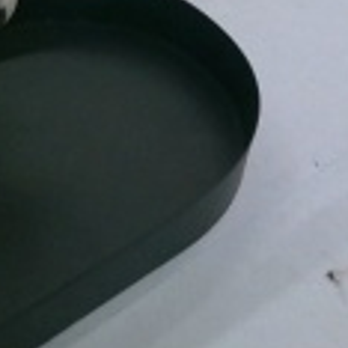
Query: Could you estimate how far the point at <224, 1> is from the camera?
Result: about 359 mm
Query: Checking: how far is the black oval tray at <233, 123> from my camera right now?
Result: about 291 mm
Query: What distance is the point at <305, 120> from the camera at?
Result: about 304 mm
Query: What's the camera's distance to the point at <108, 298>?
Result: about 232 mm
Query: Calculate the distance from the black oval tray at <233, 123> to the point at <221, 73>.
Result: about 26 mm
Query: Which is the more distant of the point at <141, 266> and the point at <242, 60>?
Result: the point at <242, 60>
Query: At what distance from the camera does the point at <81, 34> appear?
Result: about 323 mm
